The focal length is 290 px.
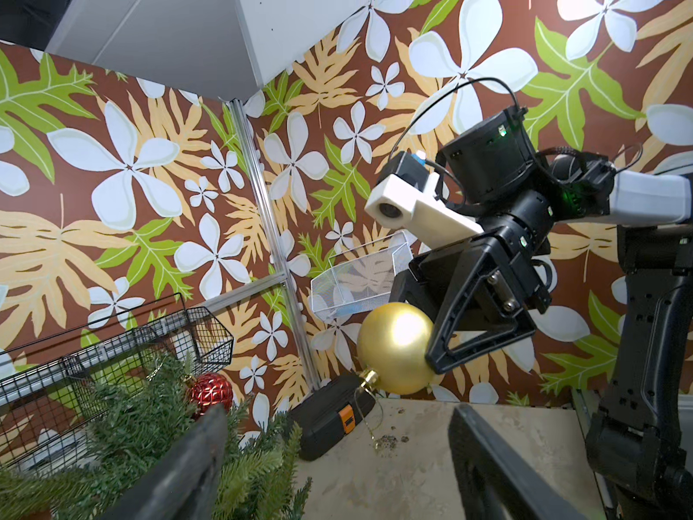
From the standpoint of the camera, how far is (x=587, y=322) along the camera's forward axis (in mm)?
621

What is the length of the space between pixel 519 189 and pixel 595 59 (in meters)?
0.473

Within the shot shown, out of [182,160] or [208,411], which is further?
[182,160]

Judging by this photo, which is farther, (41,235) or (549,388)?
(549,388)

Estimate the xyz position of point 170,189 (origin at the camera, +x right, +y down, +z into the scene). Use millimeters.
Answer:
(-442, -166, 717)

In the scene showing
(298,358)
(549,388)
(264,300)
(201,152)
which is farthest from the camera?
(298,358)

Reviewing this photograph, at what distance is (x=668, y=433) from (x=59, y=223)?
37.42 inches

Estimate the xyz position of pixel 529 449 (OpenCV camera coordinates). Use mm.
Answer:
(342, 331, 556)

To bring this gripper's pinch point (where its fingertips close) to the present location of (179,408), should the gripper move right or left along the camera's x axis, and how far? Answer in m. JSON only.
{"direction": "left", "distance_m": 0.166}

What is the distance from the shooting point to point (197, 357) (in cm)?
67.5

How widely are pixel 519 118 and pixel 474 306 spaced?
16.1 cm

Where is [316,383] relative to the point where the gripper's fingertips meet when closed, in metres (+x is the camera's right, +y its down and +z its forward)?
(-0.105, 0.358, 0.932)

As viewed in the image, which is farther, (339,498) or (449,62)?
(449,62)

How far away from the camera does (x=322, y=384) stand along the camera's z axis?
1.042 metres

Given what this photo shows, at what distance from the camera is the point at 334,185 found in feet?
2.749

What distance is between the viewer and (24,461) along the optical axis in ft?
1.348

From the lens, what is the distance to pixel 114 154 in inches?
24.37

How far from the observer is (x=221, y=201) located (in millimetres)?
844

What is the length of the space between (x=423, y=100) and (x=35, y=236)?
80.4 centimetres

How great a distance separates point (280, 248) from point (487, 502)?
953 mm

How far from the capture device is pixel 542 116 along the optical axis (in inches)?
22.75

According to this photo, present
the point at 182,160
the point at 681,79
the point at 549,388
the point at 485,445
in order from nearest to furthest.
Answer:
the point at 485,445
the point at 681,79
the point at 549,388
the point at 182,160

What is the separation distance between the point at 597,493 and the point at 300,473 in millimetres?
535

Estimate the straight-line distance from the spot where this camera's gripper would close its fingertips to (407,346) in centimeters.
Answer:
9.3

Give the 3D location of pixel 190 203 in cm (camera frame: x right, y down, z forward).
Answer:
(-41.3, -14.0, 75.8)

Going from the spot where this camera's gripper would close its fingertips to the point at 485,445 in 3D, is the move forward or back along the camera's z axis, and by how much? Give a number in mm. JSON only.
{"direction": "back", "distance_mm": 20}

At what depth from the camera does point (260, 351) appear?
877 mm
